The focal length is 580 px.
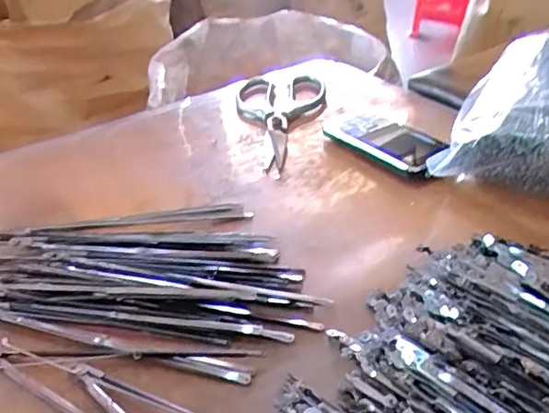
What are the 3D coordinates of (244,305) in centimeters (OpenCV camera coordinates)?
(-1.8, 6.0, 35.4)

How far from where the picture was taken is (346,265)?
1.315 ft

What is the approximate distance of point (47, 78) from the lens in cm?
95.6

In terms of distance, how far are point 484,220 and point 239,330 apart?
0.207 meters

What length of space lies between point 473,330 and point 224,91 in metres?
0.470

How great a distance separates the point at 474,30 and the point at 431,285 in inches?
60.73

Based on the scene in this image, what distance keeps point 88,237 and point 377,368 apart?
23.9cm

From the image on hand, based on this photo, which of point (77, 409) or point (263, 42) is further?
point (263, 42)

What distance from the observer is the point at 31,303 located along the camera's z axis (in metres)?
0.373

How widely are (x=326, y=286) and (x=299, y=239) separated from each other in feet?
0.189

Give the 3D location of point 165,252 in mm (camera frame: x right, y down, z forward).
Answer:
(-76, 32, 404)

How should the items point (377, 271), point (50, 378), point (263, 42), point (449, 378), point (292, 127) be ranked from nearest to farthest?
point (449, 378), point (50, 378), point (377, 271), point (292, 127), point (263, 42)

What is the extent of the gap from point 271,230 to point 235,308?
3.81 inches

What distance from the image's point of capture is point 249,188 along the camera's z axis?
0.488m

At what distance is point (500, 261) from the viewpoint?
33.1 cm

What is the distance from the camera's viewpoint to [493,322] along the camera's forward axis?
0.899ft

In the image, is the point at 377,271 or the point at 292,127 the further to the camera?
the point at 292,127

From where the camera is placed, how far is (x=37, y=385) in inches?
12.69

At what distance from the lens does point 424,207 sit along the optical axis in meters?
0.447

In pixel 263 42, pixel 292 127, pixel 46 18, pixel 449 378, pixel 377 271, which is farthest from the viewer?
pixel 263 42

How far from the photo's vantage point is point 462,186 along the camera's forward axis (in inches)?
18.35

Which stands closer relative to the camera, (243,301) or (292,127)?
(243,301)

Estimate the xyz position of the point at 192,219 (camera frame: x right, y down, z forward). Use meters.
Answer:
(-0.063, 0.010, 0.446)
